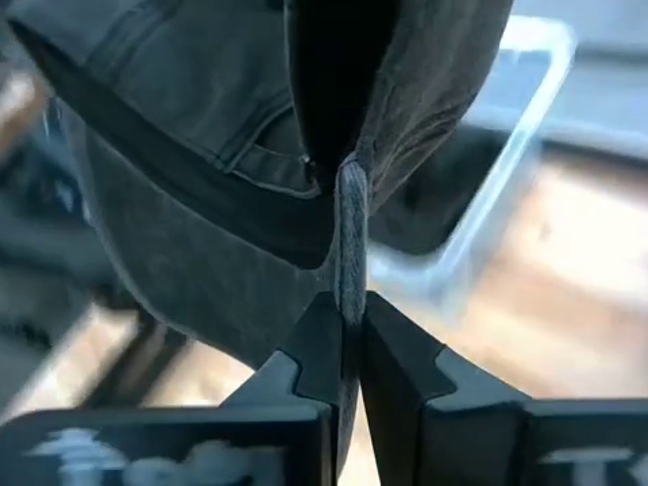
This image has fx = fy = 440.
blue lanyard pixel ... Not visible.
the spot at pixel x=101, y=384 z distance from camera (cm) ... 51.3
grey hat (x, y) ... x=348, y=250
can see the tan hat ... NO.
